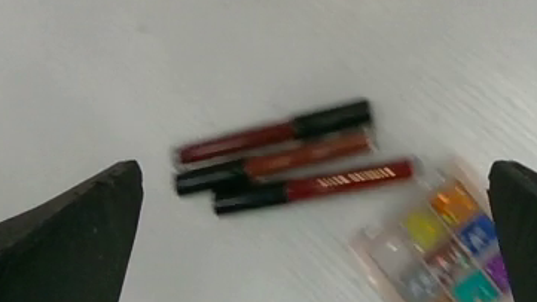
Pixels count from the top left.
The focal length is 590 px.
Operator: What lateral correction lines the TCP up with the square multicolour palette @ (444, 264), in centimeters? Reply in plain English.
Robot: The side-to-side move that centers the gripper on the square multicolour palette @ (444, 264) is 6.1 centimeters to the right.
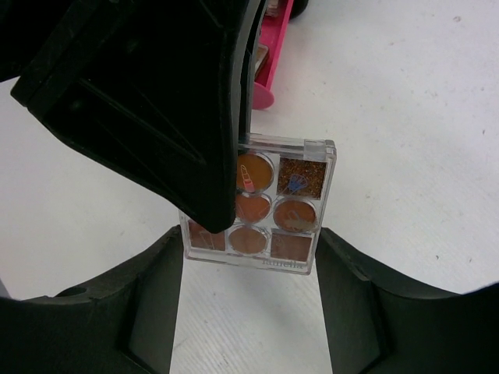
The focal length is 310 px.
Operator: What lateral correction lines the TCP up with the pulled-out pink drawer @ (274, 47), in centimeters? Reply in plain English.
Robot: The side-to-side move that centers the gripper on the pulled-out pink drawer @ (274, 47) is 2.7 centimeters to the right.
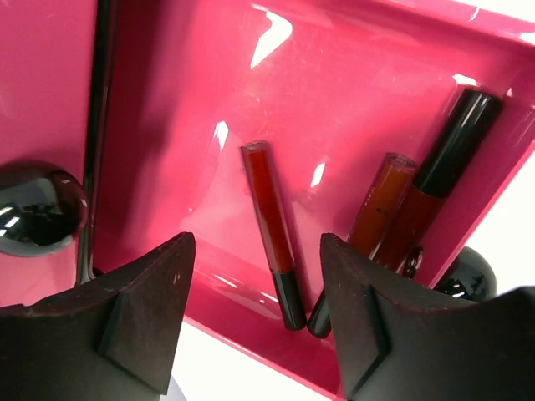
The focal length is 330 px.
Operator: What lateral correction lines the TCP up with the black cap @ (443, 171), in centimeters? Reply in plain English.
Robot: The side-to-side move that centers the gripper on the black cap @ (443, 171) is 7.6 centimeters to the right.
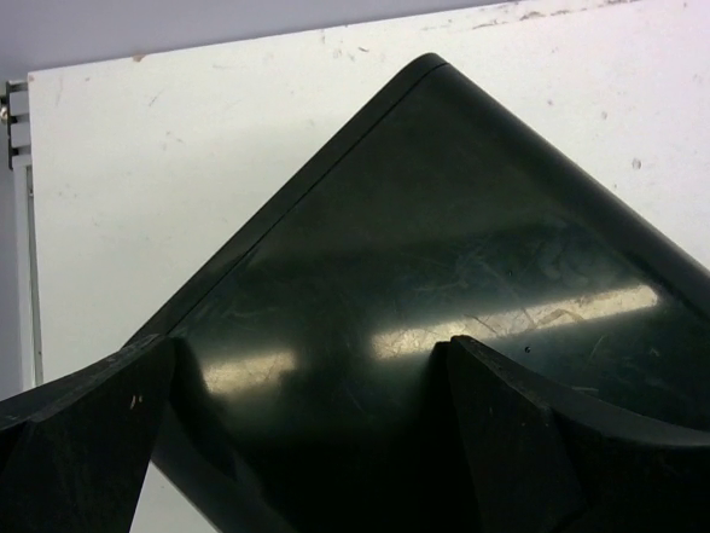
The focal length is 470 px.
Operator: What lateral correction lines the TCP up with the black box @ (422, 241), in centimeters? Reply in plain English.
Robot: The side-to-side move that centers the gripper on the black box @ (422, 241) is 3.8 centimeters to the right.
